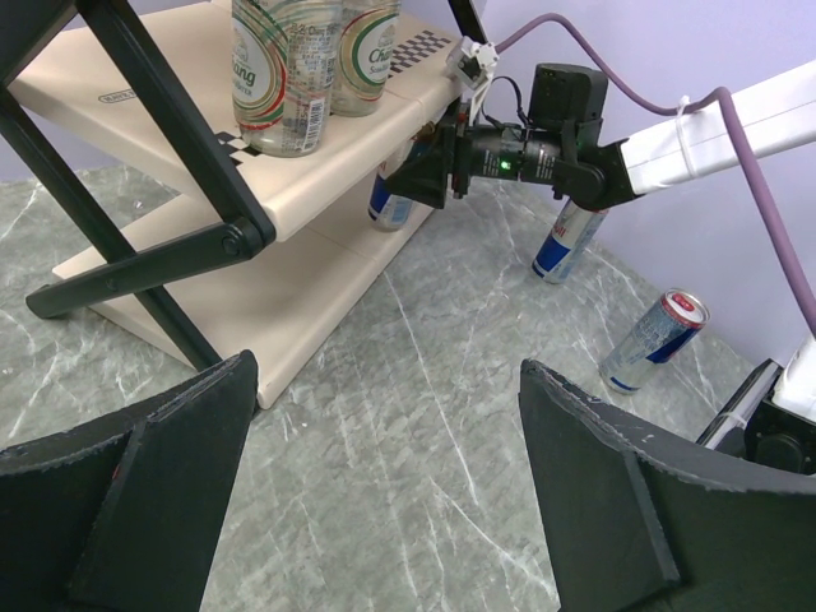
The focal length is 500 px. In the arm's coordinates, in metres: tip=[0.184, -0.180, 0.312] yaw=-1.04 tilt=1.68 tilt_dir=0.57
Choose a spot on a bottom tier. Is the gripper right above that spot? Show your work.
Bottom tier: at (276, 305)
Spot straight below the gripper: below the picture
Error right in the picture ≈ -0.066 m
Error up in the picture ≈ 0.279 m
Picture right, in the arm's axes = (cos(yaw), sin(yaw)) = (cos(-1.04), sin(-1.04)) = (0.506, -0.862)
Picture up, in the arm's axes = (-sin(yaw), cos(yaw)) = (0.862, 0.506)
Move = error right × picture right + error up × picture up = -0.066 × (0.506, -0.862) + 0.279 × (0.862, 0.506) = (0.207, 0.198) m
New position = tip + move = (0.184, -0.180) + (0.207, 0.198) = (0.391, 0.018) m
Distance to move = √(0.207² + 0.198²) = 0.286 m
Lined up (within 0.02 m)? 0.286 ≥ 0.02, so no
